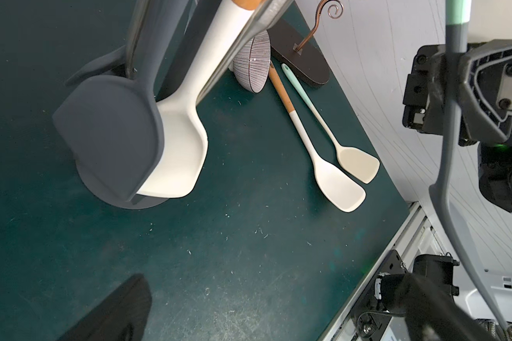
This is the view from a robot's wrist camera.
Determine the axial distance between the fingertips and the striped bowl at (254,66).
Around 0.424 meters
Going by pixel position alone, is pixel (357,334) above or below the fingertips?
Below
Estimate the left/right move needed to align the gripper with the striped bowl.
Left 0.040 meters
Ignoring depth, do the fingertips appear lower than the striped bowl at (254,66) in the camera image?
Yes
